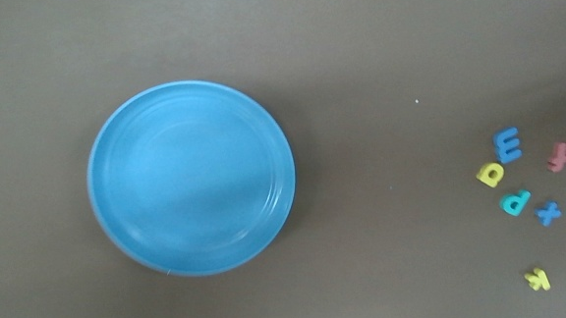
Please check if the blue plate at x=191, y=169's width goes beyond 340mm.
No.

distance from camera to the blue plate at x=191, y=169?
37.9cm.

